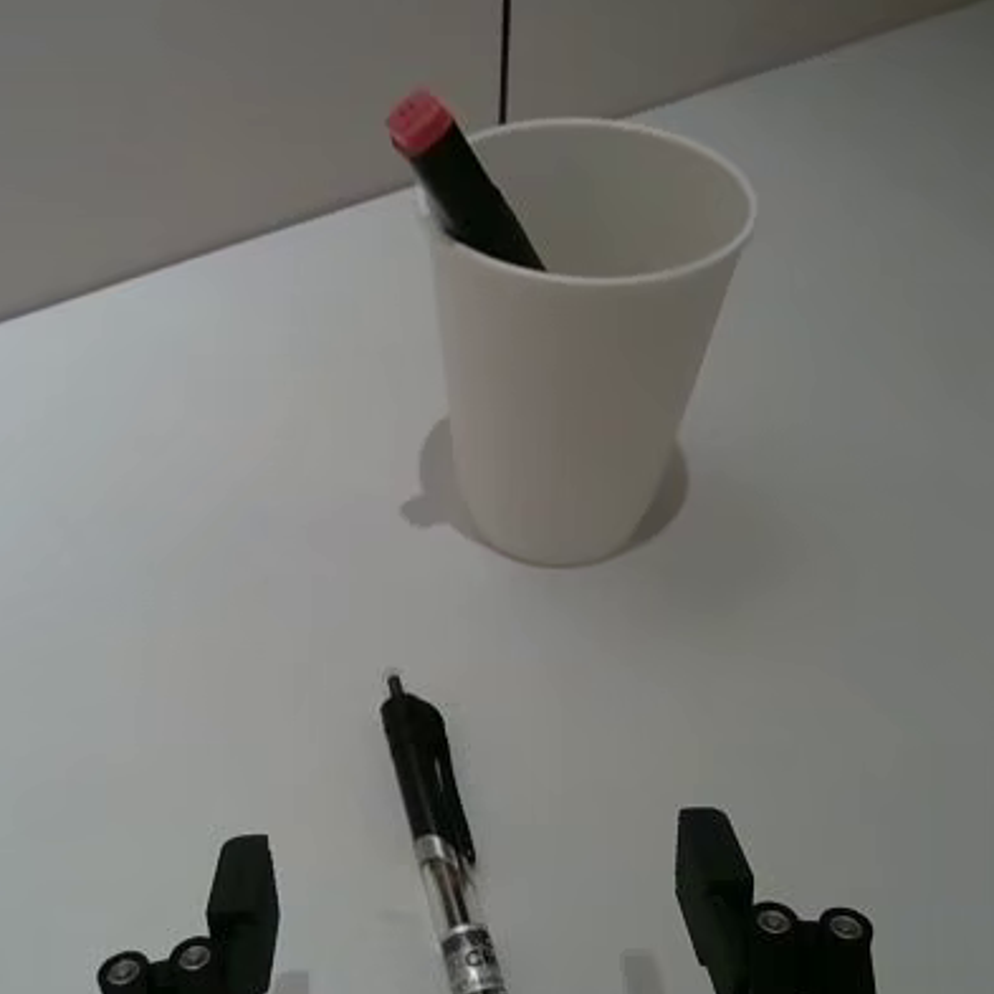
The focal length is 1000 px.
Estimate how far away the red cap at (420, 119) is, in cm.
21.3
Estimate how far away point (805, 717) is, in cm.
28.9
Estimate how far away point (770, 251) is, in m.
0.455
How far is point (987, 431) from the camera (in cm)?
37.8
